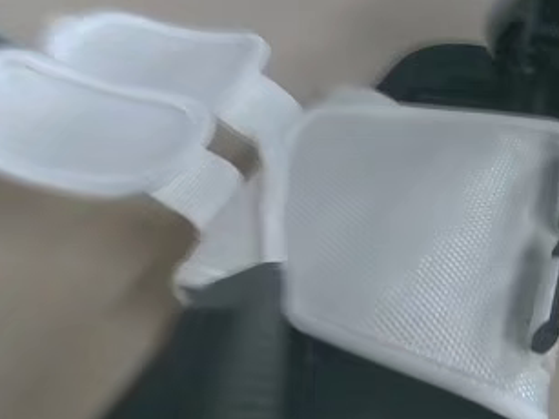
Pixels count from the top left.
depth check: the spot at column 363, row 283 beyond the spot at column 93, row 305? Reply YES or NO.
NO.
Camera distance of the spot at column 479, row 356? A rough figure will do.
17 cm.
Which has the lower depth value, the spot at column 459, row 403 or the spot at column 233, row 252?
The spot at column 459, row 403.
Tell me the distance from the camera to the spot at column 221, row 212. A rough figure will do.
23 cm.
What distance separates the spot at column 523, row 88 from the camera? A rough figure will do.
25 cm.
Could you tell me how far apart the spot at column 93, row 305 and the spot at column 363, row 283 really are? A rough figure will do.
10 cm.
